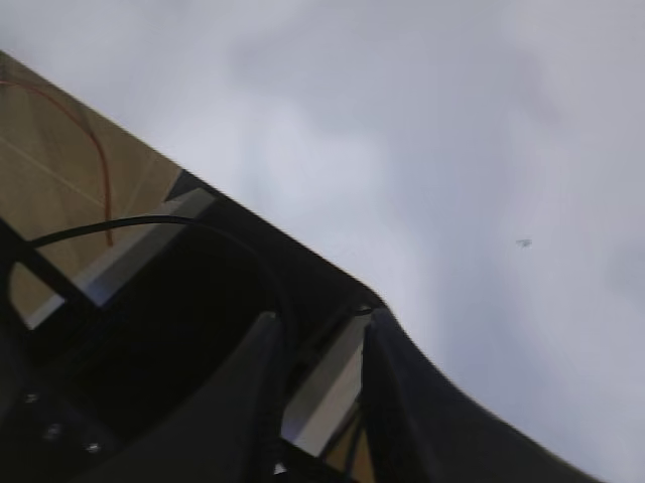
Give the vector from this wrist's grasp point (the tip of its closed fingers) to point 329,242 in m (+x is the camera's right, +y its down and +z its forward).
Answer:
(0.004, -0.013, 0.186)

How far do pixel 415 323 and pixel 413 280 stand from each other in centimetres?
2.7

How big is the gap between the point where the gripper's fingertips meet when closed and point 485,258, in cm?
19.1

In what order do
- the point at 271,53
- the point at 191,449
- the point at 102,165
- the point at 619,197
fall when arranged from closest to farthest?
1. the point at 191,449
2. the point at 619,197
3. the point at 271,53
4. the point at 102,165

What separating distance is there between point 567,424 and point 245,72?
282 millimetres

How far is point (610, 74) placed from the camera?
259 millimetres

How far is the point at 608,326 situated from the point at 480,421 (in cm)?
24.6

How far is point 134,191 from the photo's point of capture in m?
1.233

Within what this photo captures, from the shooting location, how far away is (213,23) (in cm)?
29.9

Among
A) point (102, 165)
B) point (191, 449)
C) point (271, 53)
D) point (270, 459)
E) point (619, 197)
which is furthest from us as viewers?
point (102, 165)

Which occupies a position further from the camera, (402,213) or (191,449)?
(402,213)

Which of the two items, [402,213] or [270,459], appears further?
[402,213]

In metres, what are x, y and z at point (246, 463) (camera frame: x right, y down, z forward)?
(-0.011, 0.035, 0.072)

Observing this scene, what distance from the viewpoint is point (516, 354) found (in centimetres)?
29.1

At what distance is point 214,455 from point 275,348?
0.037m

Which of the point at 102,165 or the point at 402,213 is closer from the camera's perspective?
the point at 402,213

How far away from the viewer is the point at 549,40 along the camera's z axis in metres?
0.263

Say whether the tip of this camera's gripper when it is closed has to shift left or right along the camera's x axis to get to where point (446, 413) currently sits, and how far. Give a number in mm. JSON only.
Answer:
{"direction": "right", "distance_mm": 20}

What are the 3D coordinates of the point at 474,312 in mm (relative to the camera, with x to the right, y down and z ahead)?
(88, 54, 293)

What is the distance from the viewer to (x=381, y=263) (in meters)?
0.301

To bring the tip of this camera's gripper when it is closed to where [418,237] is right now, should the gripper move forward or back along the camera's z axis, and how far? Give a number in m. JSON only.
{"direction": "forward", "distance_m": 0.173}

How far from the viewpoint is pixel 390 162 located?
0.290 metres

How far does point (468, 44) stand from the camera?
10.69 inches

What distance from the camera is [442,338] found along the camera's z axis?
30.0 cm

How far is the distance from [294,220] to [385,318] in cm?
20.1

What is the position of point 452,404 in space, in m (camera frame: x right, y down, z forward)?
(0.020, 0.029, 0.078)

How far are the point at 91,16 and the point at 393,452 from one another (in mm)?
329
